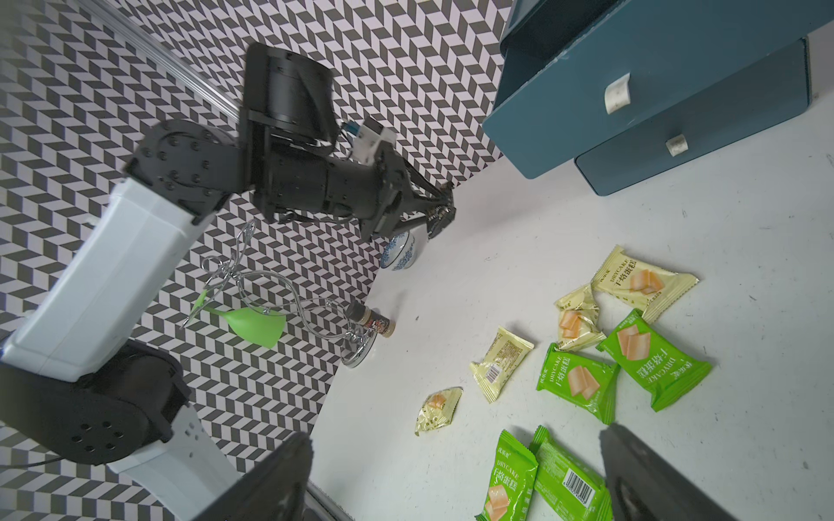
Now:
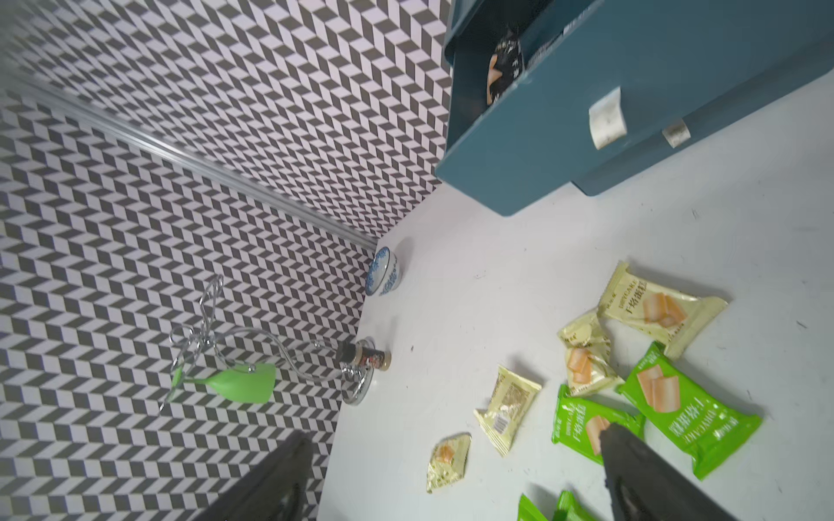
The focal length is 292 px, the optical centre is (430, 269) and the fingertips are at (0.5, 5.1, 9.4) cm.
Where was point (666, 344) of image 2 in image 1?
[644, 309]
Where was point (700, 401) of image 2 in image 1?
[665, 351]
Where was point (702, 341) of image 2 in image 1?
[674, 310]
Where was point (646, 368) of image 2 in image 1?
[625, 327]
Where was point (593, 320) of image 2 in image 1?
[587, 289]
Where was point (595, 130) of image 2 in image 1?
[608, 100]
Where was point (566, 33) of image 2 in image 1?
[598, 24]
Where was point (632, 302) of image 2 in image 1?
[622, 277]
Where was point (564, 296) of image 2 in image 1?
[563, 275]
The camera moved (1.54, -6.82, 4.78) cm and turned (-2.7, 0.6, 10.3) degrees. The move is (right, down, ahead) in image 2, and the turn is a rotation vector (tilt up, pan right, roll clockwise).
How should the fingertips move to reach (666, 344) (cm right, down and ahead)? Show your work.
Same point in image 1: (644, 309)
Lens distortion: small
Corrected for the turn = (644, 309) rotated by (2.7, -0.6, -10.3) degrees = (641, 257)
Disparity in y = 257 − 344 = -87 px
Pixels from centre = 257 − 269 = -12 px
Depth = (focal length × move down − pixels from centre × move ahead) / disparity = (292 × (-6.82) − (-12) × 4.78) / (-87) = (-1991.44 − (-57.36)) / (-87) = -1934.08 / (-87) = 22.2 cm
Right of the camera ≈ 17.9 cm
Down from the camera ≈ 5.2 cm
Offset = (right, down, depth) − fingertips = (17.9, 5.2, 22.2) − (0.5, 5.1, 9.4) = (17.4, 0.1, 12.8) cm
Between the fingers? no
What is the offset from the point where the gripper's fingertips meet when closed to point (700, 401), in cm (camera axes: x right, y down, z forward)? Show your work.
Same point in image 1: (665, 351)
Lens distortion: small
Corrected for the turn = (665, 351) rotated by (2.7, -0.6, -10.3) degrees = (667, 294)
Disparity in y = 294 − 401 = -107 px
Pixels from centre = 294 − 269 = 25 px
Depth = (focal length × move down − pixels from centre × move ahead) / disparity = (292 × (-6.82) − 25 × 4.78) / (-107) = (-1991.44 − 119.5) / (-107) = -2110.94 / (-107) = 19.7 cm
Right of the camera ≈ 18.2 cm
Down from the camera ≈ 8.3 cm
Offset = (right, down, depth) − fingertips = (18.2, 8.3, 19.7) − (0.5, 5.1, 9.4) = (17.7, 3.2, 10.3) cm
Between the fingers? no
